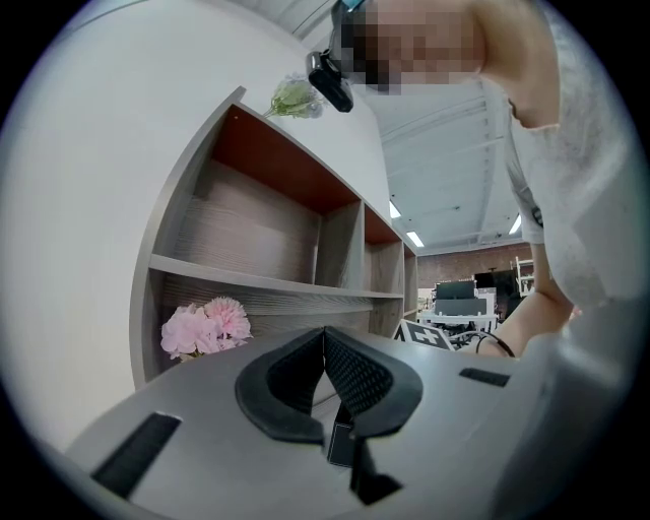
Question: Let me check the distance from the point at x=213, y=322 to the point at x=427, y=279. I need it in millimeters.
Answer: 5332

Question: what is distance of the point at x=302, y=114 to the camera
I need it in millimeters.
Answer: 300

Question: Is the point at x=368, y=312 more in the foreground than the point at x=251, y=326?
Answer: Nope

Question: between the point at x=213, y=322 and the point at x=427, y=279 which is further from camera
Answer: point at x=427, y=279

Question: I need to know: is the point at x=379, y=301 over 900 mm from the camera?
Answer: Nope

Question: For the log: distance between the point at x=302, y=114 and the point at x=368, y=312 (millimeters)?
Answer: 664

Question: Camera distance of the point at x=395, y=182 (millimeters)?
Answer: 2269

